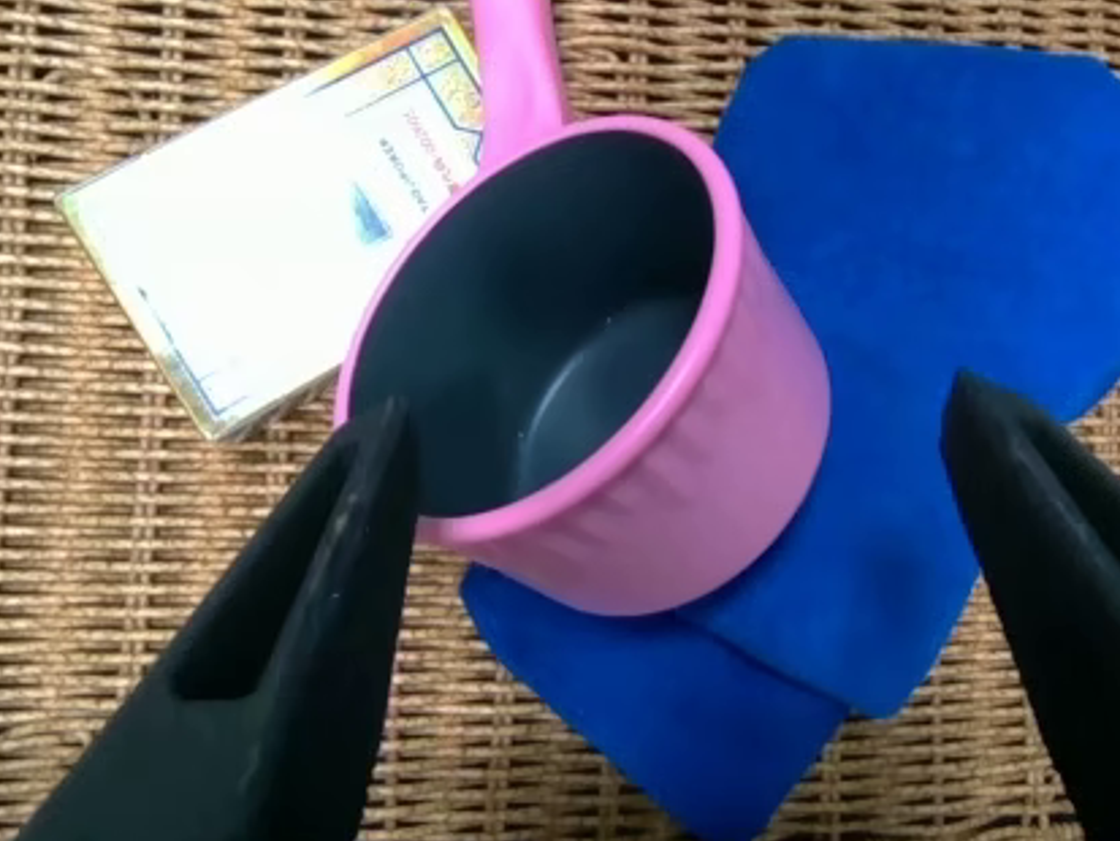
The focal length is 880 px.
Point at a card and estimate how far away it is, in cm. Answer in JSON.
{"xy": [261, 234], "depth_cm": 19.5}
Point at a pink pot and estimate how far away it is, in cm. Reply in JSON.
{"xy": [600, 364], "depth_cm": 18.1}
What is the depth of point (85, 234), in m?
0.190
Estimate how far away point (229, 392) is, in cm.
19.1
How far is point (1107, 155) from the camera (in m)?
0.188
